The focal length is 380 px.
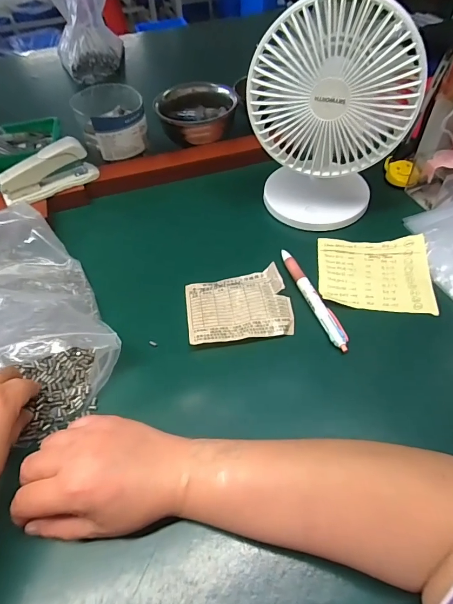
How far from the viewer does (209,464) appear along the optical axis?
0.26 m

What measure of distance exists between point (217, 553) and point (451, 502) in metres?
0.16

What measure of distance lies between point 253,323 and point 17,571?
0.27 m

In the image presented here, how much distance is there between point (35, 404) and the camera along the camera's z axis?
1.123 feet

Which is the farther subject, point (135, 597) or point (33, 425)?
point (33, 425)

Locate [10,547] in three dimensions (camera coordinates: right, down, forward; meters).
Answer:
(-0.155, 0.176, 0.270)

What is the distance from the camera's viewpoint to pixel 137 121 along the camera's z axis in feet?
1.73

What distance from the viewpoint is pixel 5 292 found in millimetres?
387

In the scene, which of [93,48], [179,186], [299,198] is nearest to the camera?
[299,198]

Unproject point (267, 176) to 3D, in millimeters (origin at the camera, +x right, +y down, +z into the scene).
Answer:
(56, -171, 515)

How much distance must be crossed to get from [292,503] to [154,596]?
0.12 m

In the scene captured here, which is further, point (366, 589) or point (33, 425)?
point (33, 425)

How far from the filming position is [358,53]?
1.231ft

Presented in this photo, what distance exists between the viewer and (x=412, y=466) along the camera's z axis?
0.24 metres

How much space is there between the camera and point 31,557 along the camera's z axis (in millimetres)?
269

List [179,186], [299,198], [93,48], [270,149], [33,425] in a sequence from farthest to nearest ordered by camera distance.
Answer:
[93,48] → [179,186] → [299,198] → [270,149] → [33,425]

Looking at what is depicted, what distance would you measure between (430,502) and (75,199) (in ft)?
1.72

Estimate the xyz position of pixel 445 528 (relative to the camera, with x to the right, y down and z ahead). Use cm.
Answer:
(12.7, 13.1, 21.9)

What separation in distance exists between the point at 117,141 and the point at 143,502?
460 millimetres

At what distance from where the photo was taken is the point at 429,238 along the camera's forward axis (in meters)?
0.43

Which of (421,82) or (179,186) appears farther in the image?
(179,186)

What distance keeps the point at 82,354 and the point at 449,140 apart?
49.9 centimetres

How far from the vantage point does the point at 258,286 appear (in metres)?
0.41
